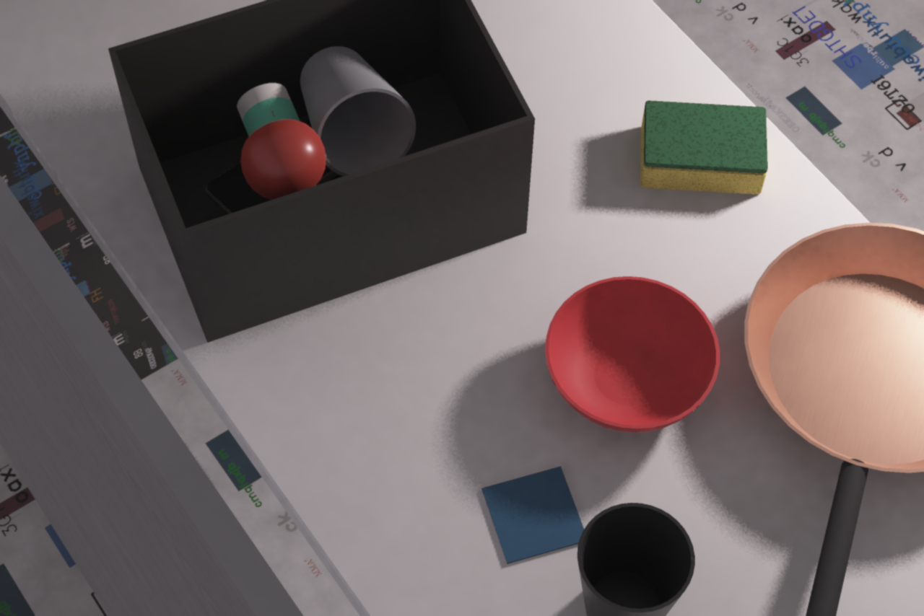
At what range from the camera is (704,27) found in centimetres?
281.2

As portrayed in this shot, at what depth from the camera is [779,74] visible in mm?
2764

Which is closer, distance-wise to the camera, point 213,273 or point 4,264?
point 4,264

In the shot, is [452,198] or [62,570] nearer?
[452,198]

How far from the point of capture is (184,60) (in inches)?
58.28

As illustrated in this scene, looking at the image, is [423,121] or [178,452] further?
[423,121]

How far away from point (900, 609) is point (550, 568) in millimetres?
279

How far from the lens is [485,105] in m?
1.520

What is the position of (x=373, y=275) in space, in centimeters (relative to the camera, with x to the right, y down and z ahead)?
(-7.7, -2.8, 150.8)

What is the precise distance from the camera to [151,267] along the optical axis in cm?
152.9

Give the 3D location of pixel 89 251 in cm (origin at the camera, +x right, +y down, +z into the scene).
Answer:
(-46.5, -7.1, 216.4)

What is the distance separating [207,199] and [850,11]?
5.197 ft

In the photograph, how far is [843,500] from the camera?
1.364 metres

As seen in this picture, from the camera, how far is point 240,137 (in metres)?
1.598

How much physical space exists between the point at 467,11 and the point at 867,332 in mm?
442

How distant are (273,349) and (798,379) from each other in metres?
0.450

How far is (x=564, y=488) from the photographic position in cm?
142.0
